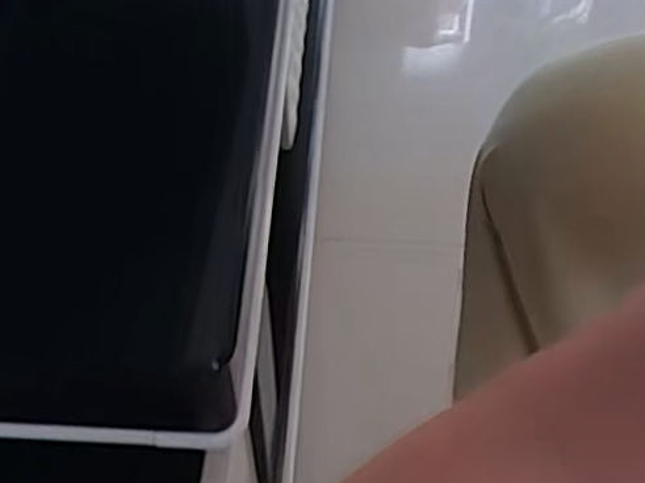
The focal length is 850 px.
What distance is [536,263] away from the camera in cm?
39.5

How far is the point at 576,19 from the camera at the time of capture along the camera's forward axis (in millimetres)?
2375

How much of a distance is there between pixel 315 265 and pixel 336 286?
35mm

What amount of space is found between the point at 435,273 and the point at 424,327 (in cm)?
7.1

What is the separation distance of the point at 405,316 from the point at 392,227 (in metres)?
0.113

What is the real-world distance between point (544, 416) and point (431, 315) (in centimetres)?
66.3

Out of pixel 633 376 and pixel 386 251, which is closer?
pixel 633 376

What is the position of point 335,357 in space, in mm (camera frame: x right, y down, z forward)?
(14, 132, 984)

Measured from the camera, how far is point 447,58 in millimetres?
2217

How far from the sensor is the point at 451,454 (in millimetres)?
314

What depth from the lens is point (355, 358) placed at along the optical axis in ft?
3.238

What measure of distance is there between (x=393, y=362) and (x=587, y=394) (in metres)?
0.705

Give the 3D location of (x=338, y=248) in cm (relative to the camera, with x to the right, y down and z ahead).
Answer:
(1.6, 0.7, 91.7)

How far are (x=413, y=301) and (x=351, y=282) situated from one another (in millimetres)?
71

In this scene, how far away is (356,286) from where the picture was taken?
37.14 inches

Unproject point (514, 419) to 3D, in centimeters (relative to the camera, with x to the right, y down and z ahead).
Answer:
(6.5, 6.1, 30.3)

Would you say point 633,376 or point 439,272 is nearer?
point 633,376

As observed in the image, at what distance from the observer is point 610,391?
283 millimetres

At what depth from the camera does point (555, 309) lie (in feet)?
1.301

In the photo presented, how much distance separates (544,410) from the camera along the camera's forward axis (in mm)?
296
